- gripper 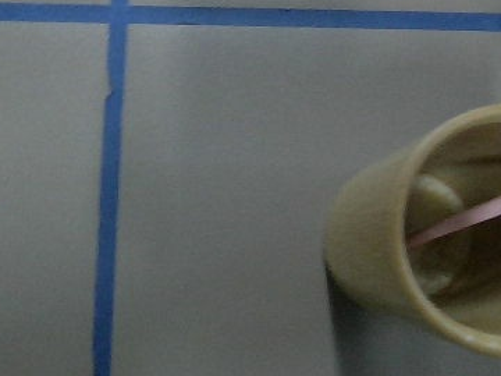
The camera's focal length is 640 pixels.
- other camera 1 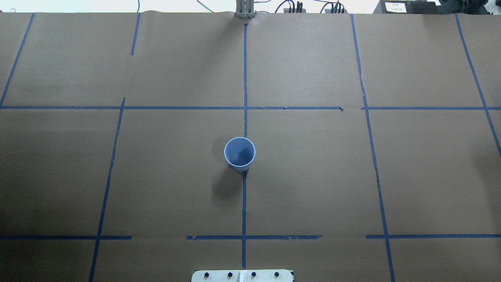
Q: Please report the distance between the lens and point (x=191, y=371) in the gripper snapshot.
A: about 32.7 cm
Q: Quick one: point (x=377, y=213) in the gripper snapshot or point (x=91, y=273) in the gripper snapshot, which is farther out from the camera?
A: point (x=91, y=273) in the gripper snapshot
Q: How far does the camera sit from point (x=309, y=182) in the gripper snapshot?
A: about 33.9 cm
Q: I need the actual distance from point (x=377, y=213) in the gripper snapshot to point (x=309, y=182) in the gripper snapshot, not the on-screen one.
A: about 11.6 cm
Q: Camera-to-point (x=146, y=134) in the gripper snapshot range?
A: about 33.7 cm
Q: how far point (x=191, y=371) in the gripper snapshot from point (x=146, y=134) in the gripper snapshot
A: about 12.4 cm
